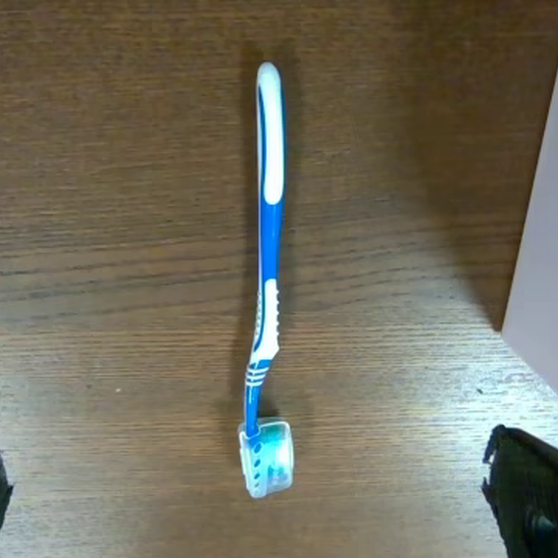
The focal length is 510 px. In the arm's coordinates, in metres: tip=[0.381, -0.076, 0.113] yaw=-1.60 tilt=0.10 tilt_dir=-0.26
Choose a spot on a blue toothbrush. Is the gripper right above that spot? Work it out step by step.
Blue toothbrush: at (262, 434)
Where the gripper would land: (244, 258)
Offset right in the image ~ 0.009 m
Offset up in the image ~ -0.084 m
Image right, in the arm's axes = (cos(yaw), sin(yaw)) = (cos(-1.60), sin(-1.60)) = (-0.029, -1.000)
Image up, in the arm's axes = (-sin(yaw), cos(yaw)) = (1.000, -0.029)
Move = offset right * image right + offset up * image up = 0.009 * (-0.029, -1.000) + (-0.084) * (1.000, -0.029) = (-0.084, -0.007) m
Goal = tip + move = (0.381, -0.076) + (-0.084, -0.007) = (0.297, -0.083) m
Distance to move = sqrt((-0.084)**2 + (-0.007)**2) = 0.084 m
Lined up (within 0.02 m)? 0.084 >= 0.02, so no
